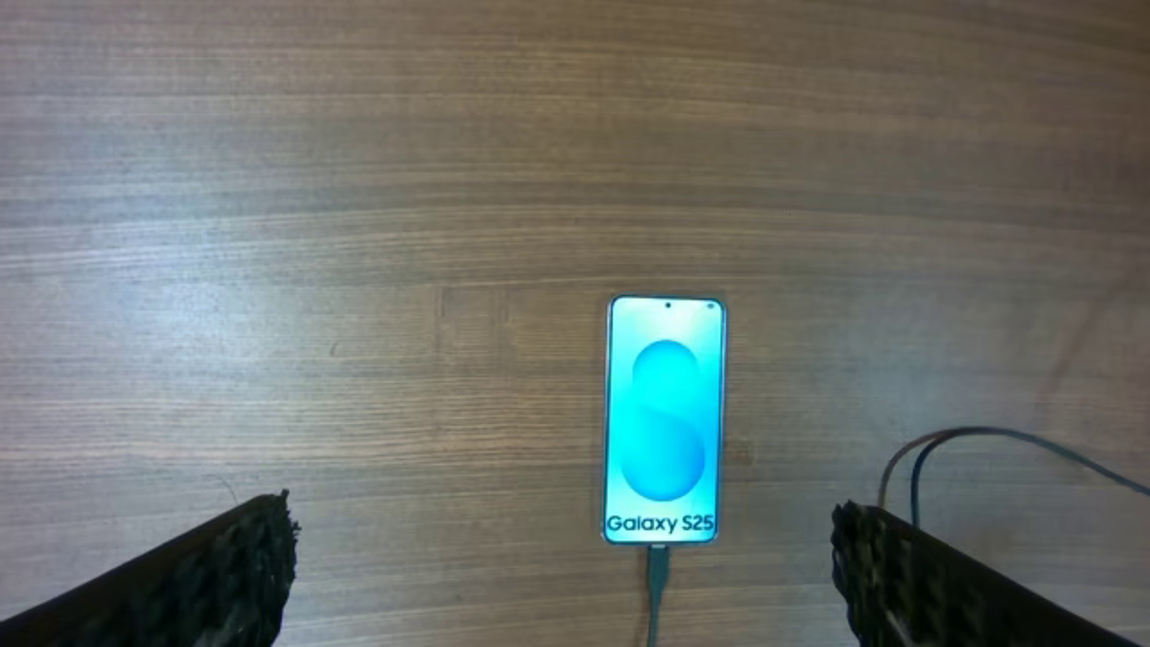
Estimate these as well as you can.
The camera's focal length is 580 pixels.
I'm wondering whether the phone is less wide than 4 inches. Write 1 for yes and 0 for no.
1
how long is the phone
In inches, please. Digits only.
5.8
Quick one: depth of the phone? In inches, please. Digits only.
13.7
